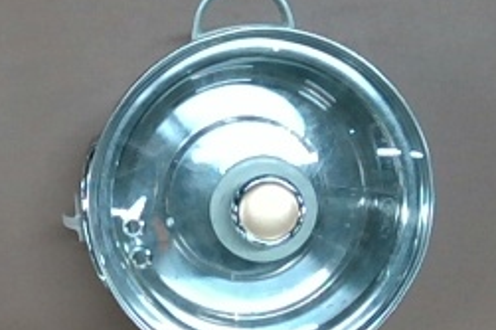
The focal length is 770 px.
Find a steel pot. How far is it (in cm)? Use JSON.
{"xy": [253, 216], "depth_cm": 48.6}
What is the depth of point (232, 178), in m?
0.503
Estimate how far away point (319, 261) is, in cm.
58.8
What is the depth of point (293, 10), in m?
0.640
